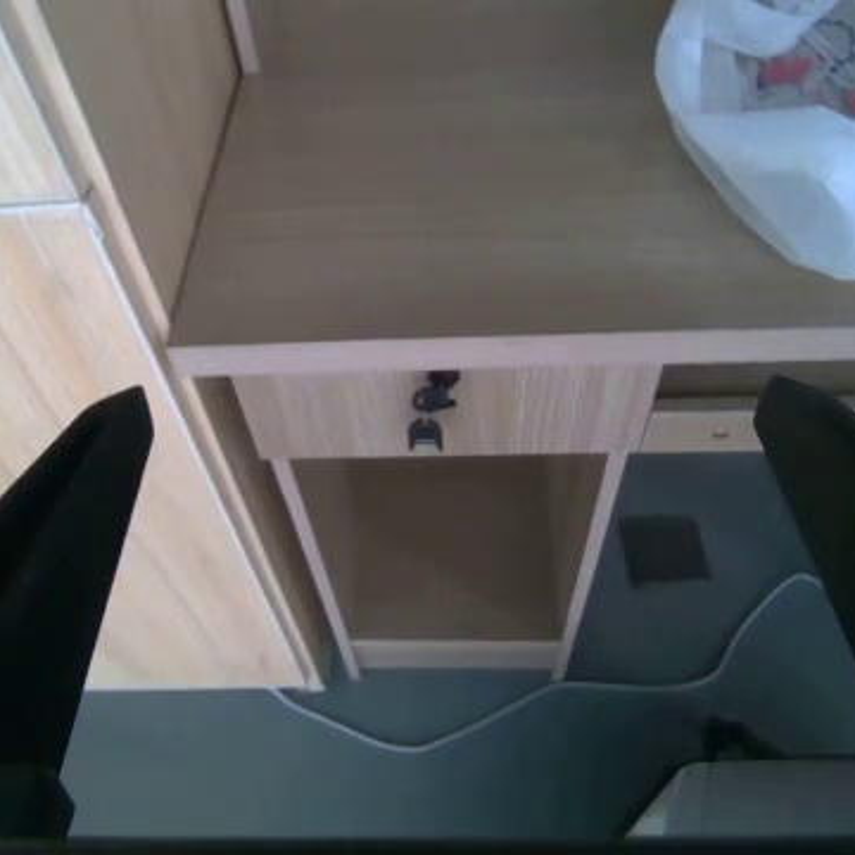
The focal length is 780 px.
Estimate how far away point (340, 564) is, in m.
0.878
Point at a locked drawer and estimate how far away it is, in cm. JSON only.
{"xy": [511, 412], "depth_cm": 54.5}
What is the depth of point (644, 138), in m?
0.579
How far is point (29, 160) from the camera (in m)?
0.383
